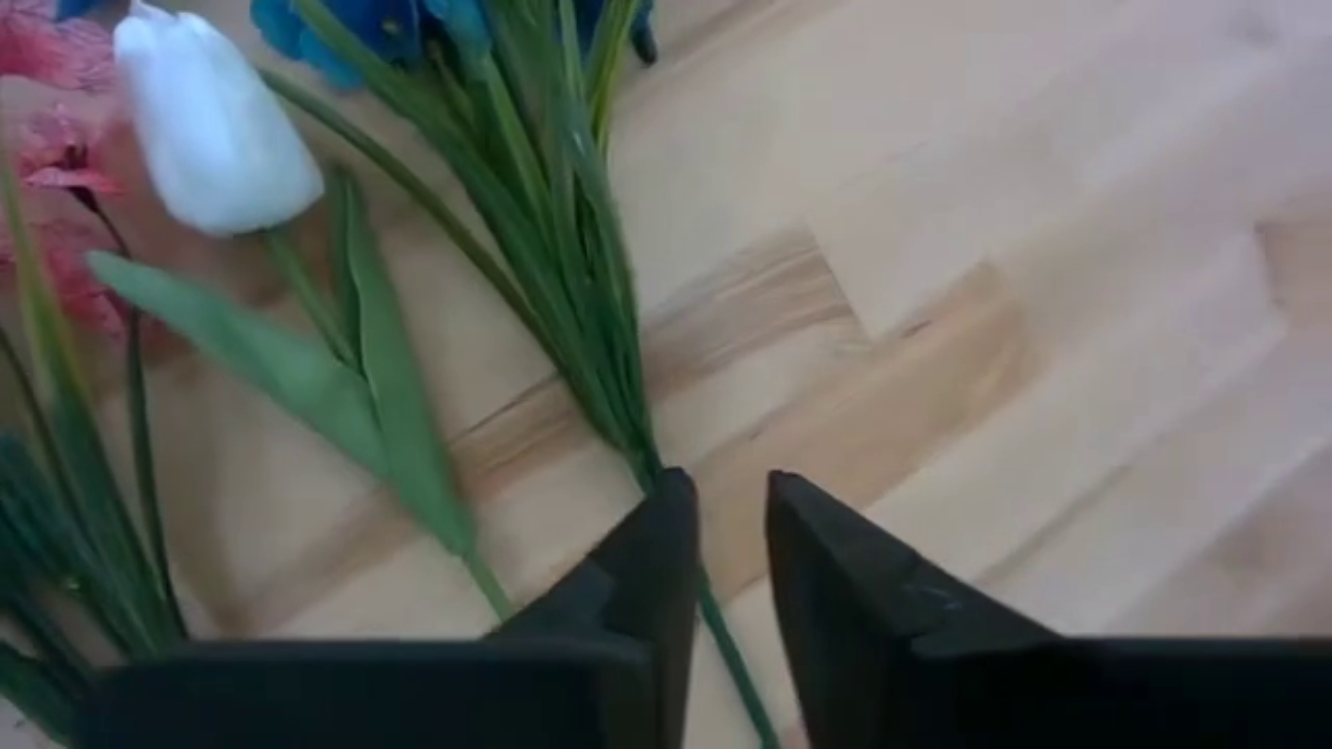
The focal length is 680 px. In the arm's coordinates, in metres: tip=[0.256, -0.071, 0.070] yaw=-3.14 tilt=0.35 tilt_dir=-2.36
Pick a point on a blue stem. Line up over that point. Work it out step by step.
Blue stem: at (594, 354)
Where the gripper would land: (641, 425)
Offset right in the picture ≈ -0.014 m
Offset up in the picture ≈ 0.020 m
Picture right, in the arm's axes = (cos(yaw), sin(yaw)) = (cos(-3.14), sin(-3.14)) = (-1.000, -0.002)
Picture up, in the arm's axes = (-sin(yaw), cos(yaw)) = (0.002, -1.000)
Move = offset right * picture right + offset up * picture up = -0.014 * (-1.000, -0.002) + 0.020 * (0.002, -1.000) = (0.014, -0.020) m
Target = tip + move = (0.256, -0.071) + (0.014, -0.020) = (0.270, -0.091) m
Distance to move = sqrt(0.014^2 + (-0.020)^2) = 0.024 m
Lined up before moving (within 0.02 m)? 0.024 >= 0.02, so no
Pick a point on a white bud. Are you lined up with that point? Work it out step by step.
White bud: at (205, 142)
Where the gripper would land: (641, 425)
Offset right in the picture ≈ -0.091 m
Offset up in the picture ≈ 0.064 m
Picture right, in the arm's axes = (cos(yaw), sin(yaw)) = (cos(-3.14), sin(-3.14)) = (-1.000, -0.002)
Picture up, in the arm's axes = (-sin(yaw), cos(yaw)) = (0.002, -1.000)
Move = offset right * picture right + offset up * picture up = -0.091 * (-1.000, -0.002) + 0.064 * (0.002, -1.000) = (0.091, -0.064) m
Target = tip + move = (0.256, -0.071) + (0.091, -0.064) = (0.347, -0.135) m
Distance to move = sqrt(0.091^2 + (-0.064)^2) = 0.111 m
Lined up (within 0.02 m)? 0.111 >= 0.02, so no
